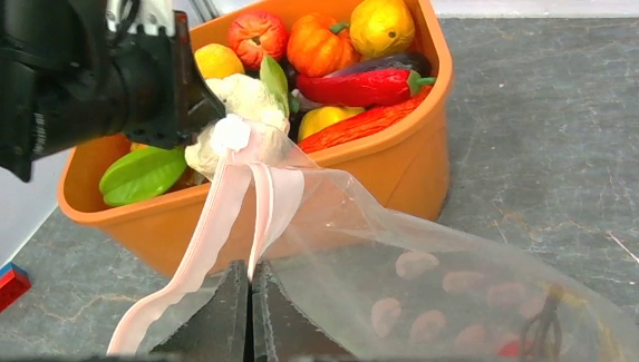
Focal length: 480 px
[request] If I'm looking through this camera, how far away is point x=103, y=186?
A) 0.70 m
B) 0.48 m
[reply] B) 0.48 m
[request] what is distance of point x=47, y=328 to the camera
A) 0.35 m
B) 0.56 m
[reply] B) 0.56 m
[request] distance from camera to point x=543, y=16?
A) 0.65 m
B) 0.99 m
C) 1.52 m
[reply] A) 0.65 m
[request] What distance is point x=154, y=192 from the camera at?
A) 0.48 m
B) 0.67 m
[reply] A) 0.48 m
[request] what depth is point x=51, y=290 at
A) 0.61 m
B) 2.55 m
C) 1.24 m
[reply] A) 0.61 m
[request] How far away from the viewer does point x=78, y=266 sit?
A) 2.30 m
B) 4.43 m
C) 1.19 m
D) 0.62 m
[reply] D) 0.62 m
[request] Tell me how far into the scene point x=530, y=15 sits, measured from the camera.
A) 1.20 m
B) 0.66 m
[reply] B) 0.66 m
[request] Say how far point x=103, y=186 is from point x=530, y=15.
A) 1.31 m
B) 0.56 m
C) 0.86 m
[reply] B) 0.56 m
